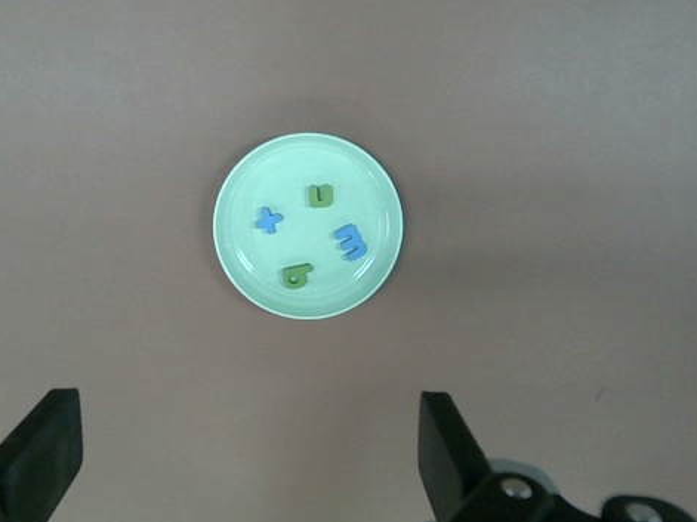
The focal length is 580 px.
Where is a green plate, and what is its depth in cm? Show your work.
Position in the image: (308, 215)
Opposite edges: (213, 226), (401, 226)
Span in pixels = 401 - 213 = 188 px
Real span: about 19.9 cm
Distance from the camera = focal length * real span / span in pixels = 580 * 19.9 / 188 = 61.4 cm
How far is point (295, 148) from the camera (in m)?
0.61
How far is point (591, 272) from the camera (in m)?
0.64
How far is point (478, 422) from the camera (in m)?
0.66
